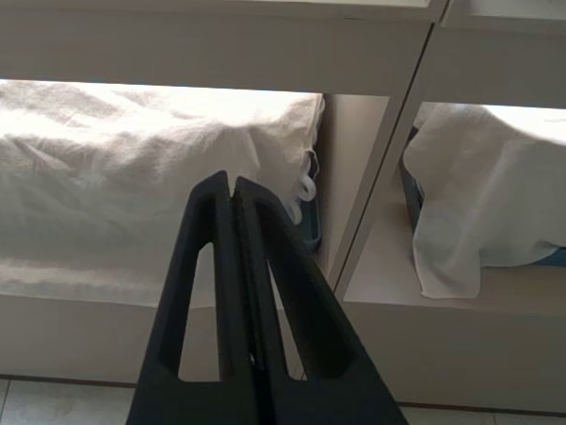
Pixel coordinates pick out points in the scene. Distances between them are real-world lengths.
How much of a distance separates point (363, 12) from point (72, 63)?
0.263 metres

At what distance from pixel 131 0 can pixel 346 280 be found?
0.509 m

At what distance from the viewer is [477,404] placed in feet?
4.118

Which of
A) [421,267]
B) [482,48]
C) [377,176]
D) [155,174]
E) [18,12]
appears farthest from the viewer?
[421,267]

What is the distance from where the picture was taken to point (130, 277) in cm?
90.0

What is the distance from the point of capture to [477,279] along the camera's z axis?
96.4 centimetres

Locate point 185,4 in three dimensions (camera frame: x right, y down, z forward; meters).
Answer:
(-0.083, -0.176, 0.523)

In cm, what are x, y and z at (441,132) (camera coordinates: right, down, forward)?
(21.6, -11.1, 91.8)

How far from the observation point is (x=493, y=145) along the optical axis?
2.870 feet

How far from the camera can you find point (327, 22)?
54.8 cm

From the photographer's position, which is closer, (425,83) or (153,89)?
(425,83)

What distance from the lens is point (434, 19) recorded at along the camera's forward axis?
1.805ft

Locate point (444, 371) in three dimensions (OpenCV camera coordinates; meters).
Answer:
(0.276, 0.279, 1.136)

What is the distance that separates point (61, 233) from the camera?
2.887 feet

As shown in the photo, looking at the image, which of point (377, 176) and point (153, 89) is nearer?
point (377, 176)

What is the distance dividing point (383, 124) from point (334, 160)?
7.89 inches

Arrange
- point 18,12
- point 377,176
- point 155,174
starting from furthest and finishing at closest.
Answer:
point 155,174 → point 377,176 → point 18,12

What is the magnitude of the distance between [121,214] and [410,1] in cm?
49.8

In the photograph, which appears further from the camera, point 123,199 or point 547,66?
point 123,199

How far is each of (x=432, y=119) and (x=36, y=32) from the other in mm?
571

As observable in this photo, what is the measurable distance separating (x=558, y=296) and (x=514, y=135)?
0.937 ft

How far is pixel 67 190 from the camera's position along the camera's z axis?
0.847 metres

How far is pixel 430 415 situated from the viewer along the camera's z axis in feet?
4.169
